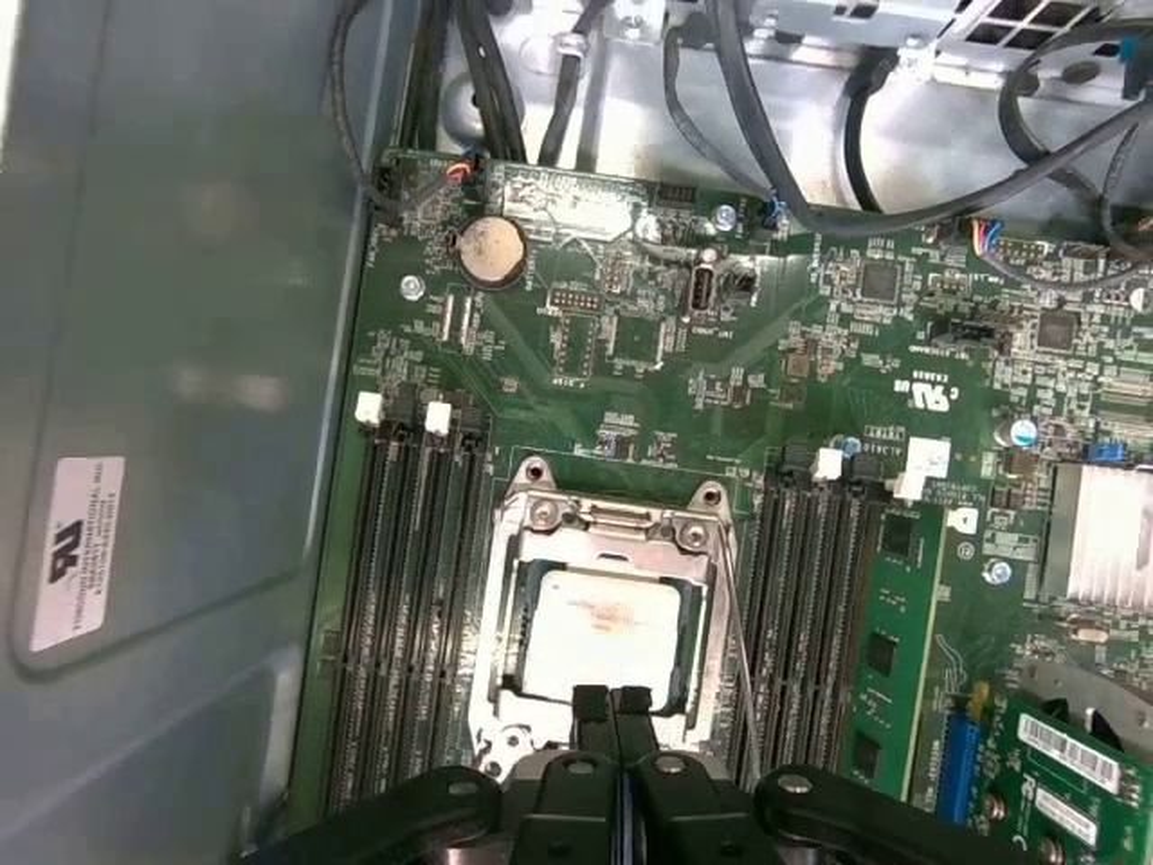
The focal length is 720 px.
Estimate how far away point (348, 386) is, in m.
0.225
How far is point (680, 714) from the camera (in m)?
0.217
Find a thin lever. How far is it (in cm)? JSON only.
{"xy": [744, 676], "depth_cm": 22.1}
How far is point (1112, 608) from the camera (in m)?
0.221
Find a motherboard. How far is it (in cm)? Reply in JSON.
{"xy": [615, 341], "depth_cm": 22.5}
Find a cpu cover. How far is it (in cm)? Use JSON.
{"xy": [602, 519], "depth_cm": 21.8}
